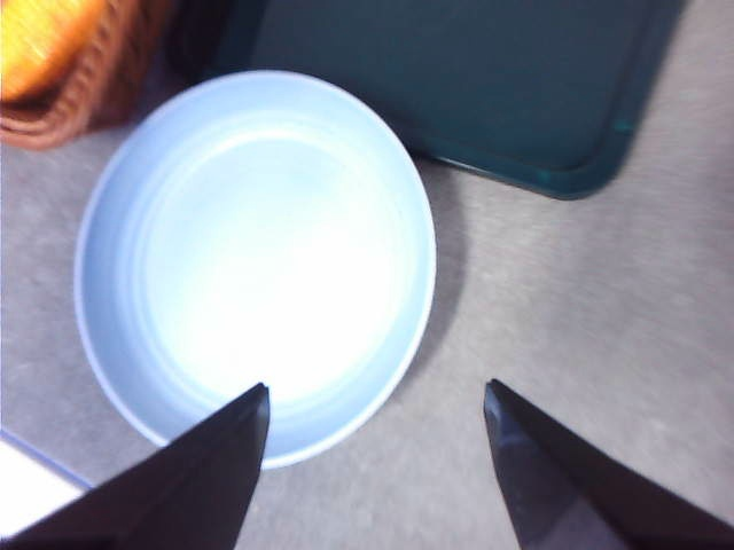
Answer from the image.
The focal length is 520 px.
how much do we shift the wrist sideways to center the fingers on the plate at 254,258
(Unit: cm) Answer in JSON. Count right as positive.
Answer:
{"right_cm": -6.8}
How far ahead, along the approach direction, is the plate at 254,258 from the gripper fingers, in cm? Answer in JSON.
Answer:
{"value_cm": 16.7}
